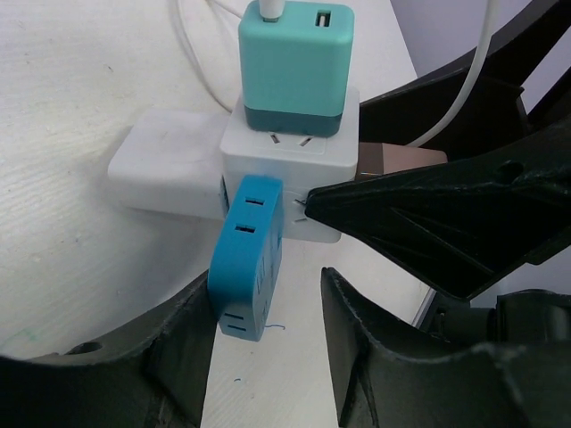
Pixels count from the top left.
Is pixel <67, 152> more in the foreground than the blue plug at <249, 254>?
no

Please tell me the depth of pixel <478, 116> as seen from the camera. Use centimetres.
about 17.3 cm

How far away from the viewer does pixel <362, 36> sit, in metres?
about 0.428 m

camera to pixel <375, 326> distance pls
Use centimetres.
about 8.5 cm

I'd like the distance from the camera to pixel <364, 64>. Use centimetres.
about 41.8 cm

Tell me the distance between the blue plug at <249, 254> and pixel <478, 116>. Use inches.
about 5.4 in

